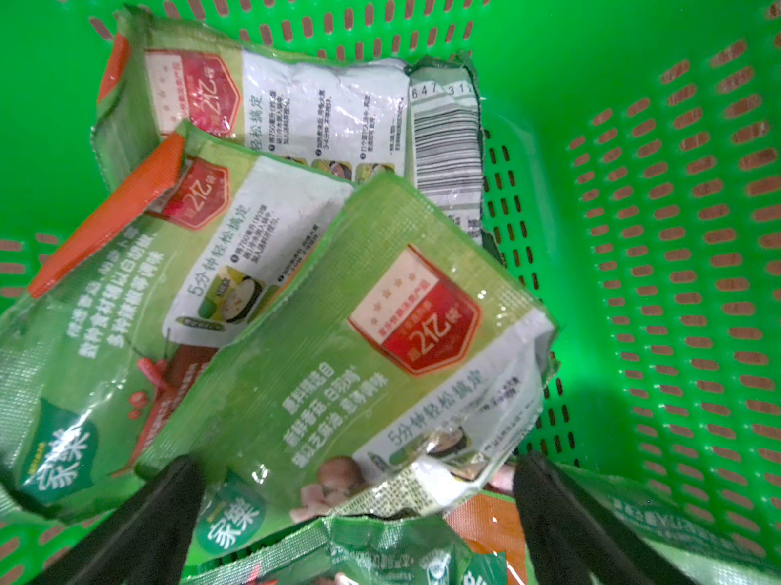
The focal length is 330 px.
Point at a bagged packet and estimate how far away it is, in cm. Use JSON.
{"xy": [309, 110], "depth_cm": 11.9}
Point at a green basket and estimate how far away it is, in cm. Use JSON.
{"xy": [664, 210], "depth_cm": 11.8}
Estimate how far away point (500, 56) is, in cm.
13.7
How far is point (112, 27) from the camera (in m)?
0.095
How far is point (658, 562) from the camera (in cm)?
6.2
